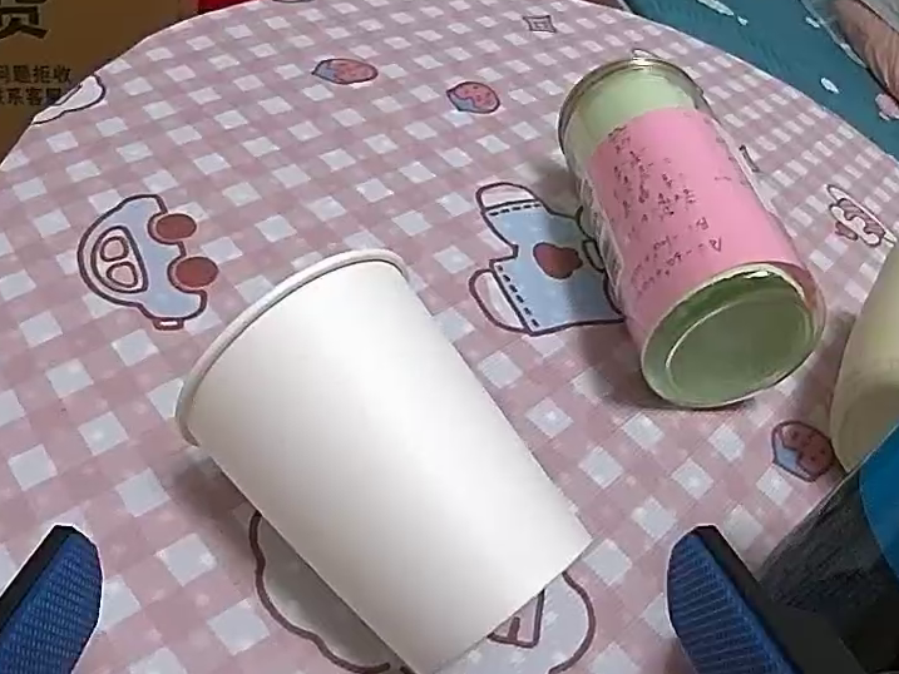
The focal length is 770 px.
(1) Give me the longest visible dimension of the white paper cup near x=336, y=405.
[A] 9 centimeters
[B] 15 centimeters
[C] 27 centimeters
[D] 5 centimeters
Solution: A
(2) how wide would u say the white paper cup near x=336, y=405 is
[A] 3 centimeters
[B] 6 centimeters
[C] 9 centimeters
[D] 2 centimeters
Solution: B
(3) Using depth, how far is the white paper cup near x=336, y=405 from the pink can near x=720, y=303?
[A] 24 centimeters
[B] 7 centimeters
[C] 13 centimeters
Solution: C
(4) Guess how far the pink can is from the lens.
[A] 10 centimeters
[B] 5 centimeters
[C] 46 centimeters
[D] 22 centimeters
Solution: D
(5) The blue metal cup near x=853, y=564 is how far from the camera?
[A] 37 centimeters
[B] 14 centimeters
[C] 60 centimeters
[D] 22 centimeters
Solution: B
